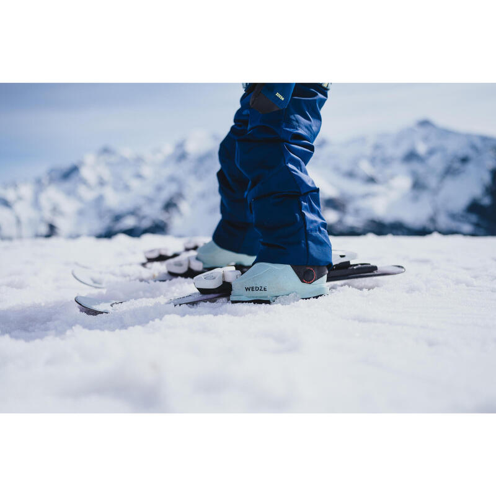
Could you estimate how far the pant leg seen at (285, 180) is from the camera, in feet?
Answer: Approx. 4.7 ft
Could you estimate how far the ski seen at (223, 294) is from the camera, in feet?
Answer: Approx. 5.0 ft
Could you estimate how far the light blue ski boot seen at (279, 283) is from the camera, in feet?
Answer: Approx. 4.7 ft
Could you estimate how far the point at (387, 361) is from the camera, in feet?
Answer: Approx. 3.4 ft
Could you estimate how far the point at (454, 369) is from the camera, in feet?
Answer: Approx. 3.3 ft
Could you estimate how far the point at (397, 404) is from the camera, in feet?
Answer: Approx. 3.1 ft
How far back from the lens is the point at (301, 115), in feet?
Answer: Approx. 4.8 ft
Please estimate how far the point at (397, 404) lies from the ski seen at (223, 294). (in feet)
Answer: Approx. 2.2 ft
